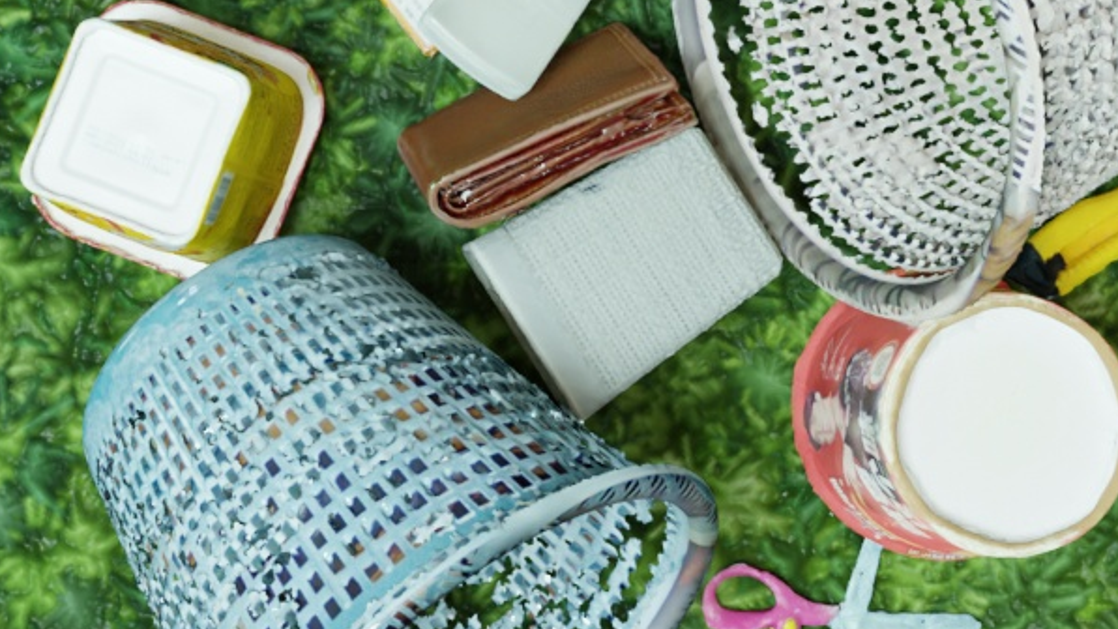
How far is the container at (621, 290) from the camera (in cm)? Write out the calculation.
Edge pixels: (516, 336), (738, 189)
True size ≈ 11.9 cm
Apparent size = √((738 − 516)² + (336 − 189)²) = 266 px
Focal length ≈ 1720 px
Distance from the camera = focal length × true size ÷ apparent size = 1720 × 11.9 ÷ 266 = 76.9 cm
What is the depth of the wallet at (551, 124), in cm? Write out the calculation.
Edge pixels: (417, 188), (664, 63)
True size ≈ 12.3 cm
Apparent size = √((664 − 417)² + (188 − 63)²) = 277 px
Distance from the camera = focal length × true size ÷ apparent size = 1720 × 12.3 ÷ 277 = 76.4 cm
